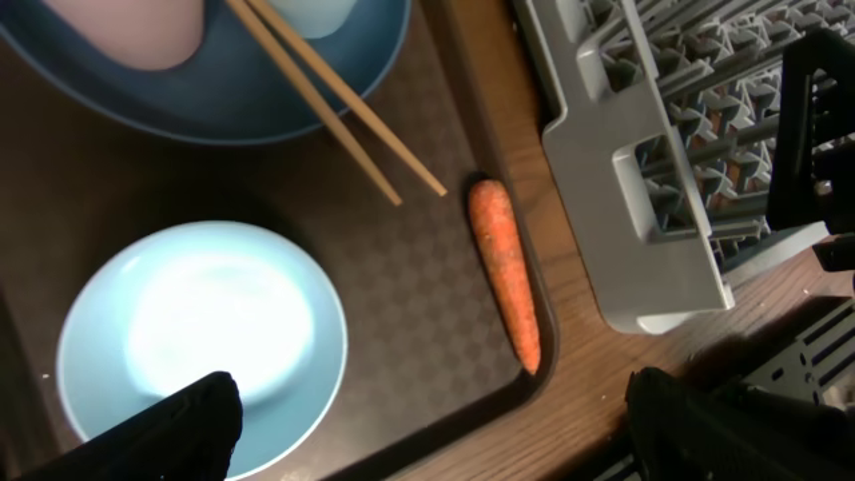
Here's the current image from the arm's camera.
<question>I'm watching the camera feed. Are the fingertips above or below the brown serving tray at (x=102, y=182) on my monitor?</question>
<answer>below</answer>
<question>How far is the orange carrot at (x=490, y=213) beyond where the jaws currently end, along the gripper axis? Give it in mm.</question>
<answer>187</answer>
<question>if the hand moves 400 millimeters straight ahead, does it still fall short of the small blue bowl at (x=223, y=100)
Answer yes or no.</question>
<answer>no</answer>
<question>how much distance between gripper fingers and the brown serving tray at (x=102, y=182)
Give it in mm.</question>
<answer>227</answer>
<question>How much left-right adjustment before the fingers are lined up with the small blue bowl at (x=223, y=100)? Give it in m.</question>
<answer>left: 0.119</answer>
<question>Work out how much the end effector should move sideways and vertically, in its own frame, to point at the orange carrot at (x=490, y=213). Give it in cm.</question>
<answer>right: 3.9, down: 3.4</answer>
